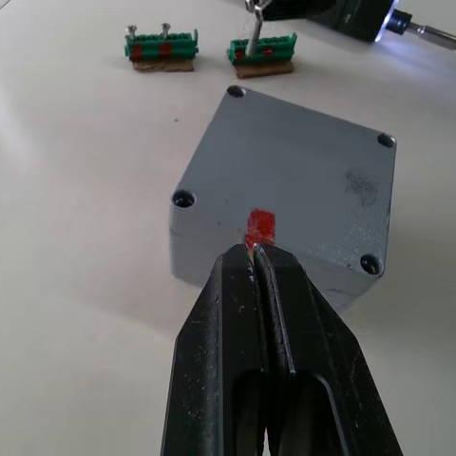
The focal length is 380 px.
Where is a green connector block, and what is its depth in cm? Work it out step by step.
Location: (276, 47)
Edge pixels: (261, 38), (264, 62)
Span in pixels = √((264 − 261)² + (62 − 38)²) = 24 px
Real span ≈ 1.6 cm
Distance = focal length × real span / span in pixels = 380 × 1.6 / 24 = 25.3 cm
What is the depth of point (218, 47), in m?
0.273
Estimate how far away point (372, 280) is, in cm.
12.3
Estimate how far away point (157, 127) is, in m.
0.225
